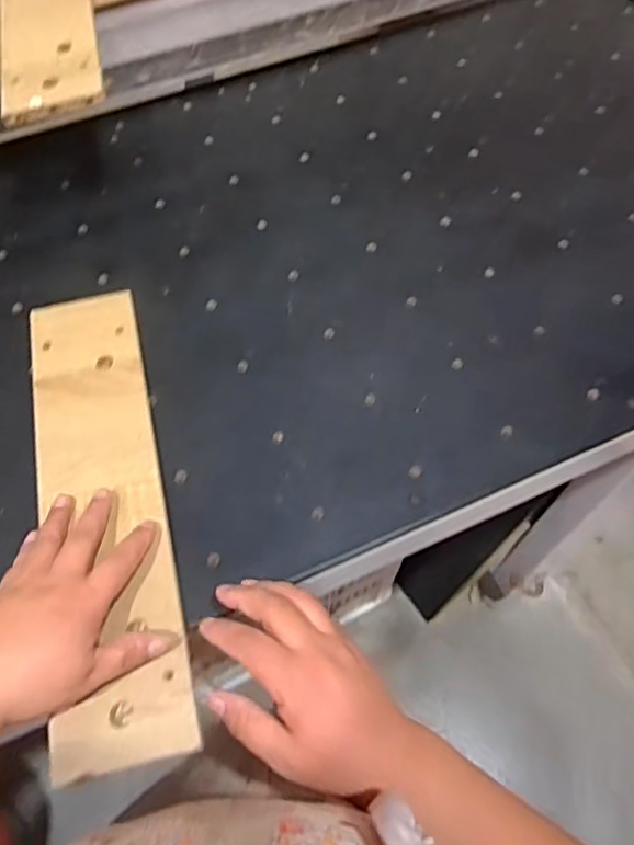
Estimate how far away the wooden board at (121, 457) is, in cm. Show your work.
Endpoints: (58, 304), (128, 768)
True span ≈ 35.3 cm
Span in pixels = √((128 − 58)² + (768 − 304)²) = 469 px
Focal length ≈ 640 px
Depth = focal length × true span ÷ span in pixels = 640 × 35.3 ÷ 469 = 48.2 cm
